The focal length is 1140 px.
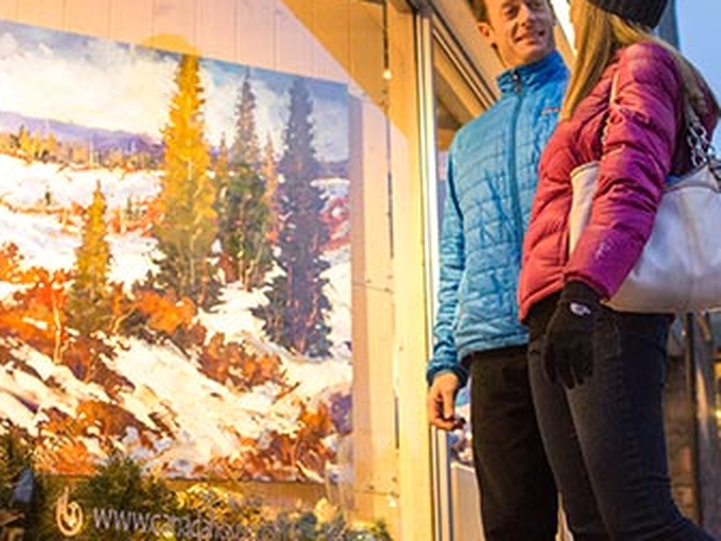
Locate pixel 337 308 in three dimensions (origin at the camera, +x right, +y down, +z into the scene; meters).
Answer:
(-0.08, 0.14, 4.14)

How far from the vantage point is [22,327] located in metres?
3.68

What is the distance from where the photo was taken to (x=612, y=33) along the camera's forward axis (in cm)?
247

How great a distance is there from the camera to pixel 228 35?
13.8 ft

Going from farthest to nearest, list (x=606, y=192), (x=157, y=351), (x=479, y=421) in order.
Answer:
1. (x=157, y=351)
2. (x=479, y=421)
3. (x=606, y=192)

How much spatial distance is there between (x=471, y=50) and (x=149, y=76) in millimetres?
1617

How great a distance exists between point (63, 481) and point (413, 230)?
2026 millimetres

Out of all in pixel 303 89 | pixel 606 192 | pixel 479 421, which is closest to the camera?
pixel 606 192

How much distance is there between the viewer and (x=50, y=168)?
4.06m

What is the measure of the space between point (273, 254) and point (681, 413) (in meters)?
8.09

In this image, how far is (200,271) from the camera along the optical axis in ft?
12.7

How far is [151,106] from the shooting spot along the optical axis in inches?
163

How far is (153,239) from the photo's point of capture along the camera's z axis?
3865mm

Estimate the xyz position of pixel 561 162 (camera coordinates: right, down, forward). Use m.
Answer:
(0.42, -0.23, 2.38)

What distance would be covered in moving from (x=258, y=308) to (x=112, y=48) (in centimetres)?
111

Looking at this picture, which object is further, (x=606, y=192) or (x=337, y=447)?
(x=337, y=447)

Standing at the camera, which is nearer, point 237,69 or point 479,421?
point 479,421

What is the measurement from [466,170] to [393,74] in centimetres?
172

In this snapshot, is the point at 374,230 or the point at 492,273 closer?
the point at 492,273

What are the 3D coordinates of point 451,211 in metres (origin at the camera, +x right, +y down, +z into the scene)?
(0.24, -0.16, 3.03)

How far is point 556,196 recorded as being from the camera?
2.38 meters

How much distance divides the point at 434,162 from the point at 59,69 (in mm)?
1473

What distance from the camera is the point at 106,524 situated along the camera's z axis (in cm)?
278
